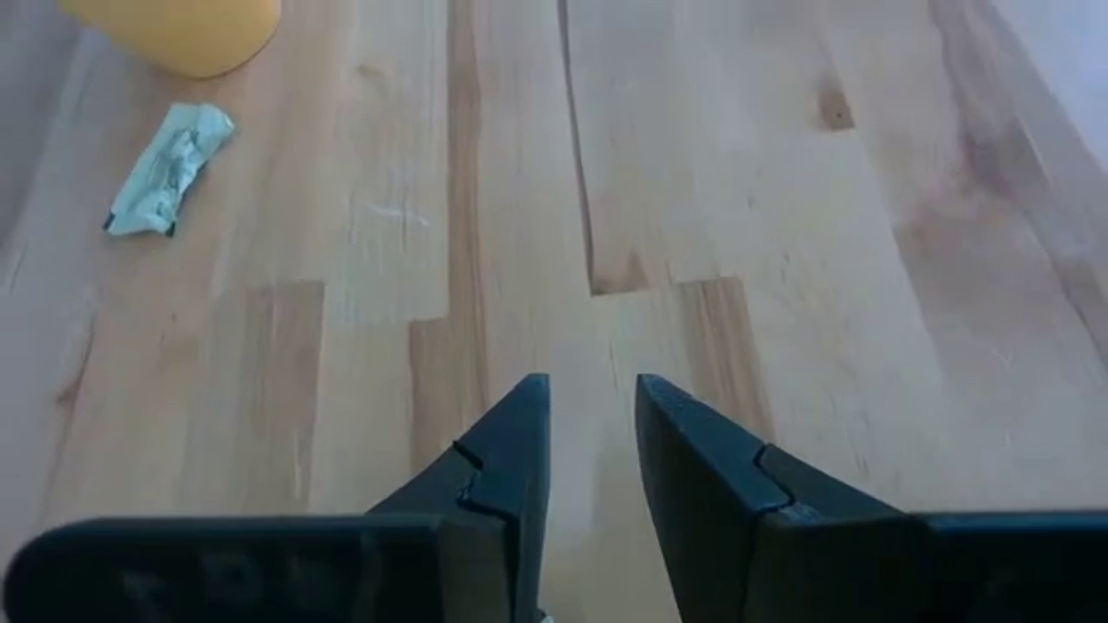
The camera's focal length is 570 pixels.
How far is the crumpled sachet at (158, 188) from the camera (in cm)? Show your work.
Physical span: about 5.7 cm
Edges: (131, 234), (210, 104)
Span in the image = sqrt((210 - 131)^2 + (234 - 104)^2) = 152 px
Depth = focal length * physical span / span in the image = 570 * 5.7 / 152 = 21.4 cm
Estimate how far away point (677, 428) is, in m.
0.082
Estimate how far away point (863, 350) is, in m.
0.149
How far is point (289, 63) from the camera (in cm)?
22.7
